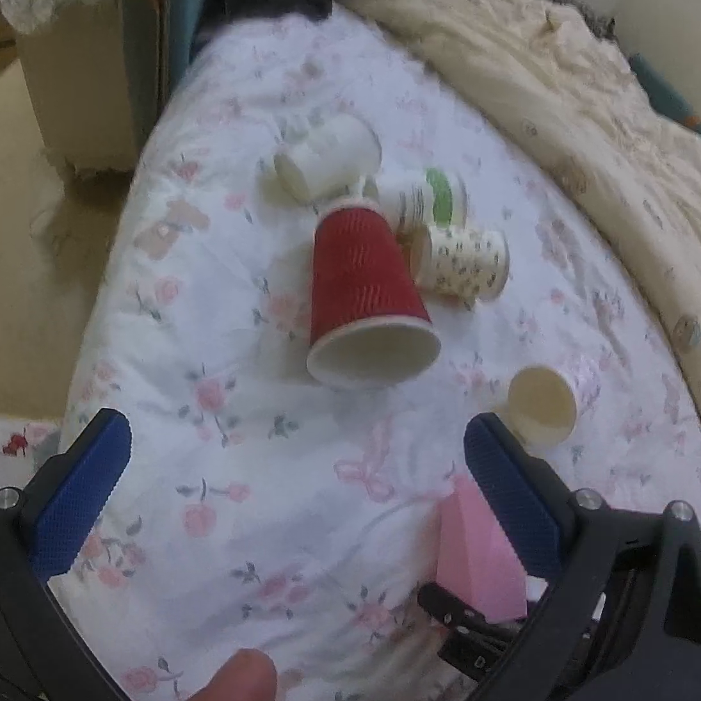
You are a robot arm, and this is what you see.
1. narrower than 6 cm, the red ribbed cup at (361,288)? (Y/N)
N.
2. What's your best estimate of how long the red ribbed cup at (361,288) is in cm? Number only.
12.9
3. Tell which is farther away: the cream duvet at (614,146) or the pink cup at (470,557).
cream duvet
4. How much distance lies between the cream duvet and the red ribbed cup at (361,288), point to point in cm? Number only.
66.9
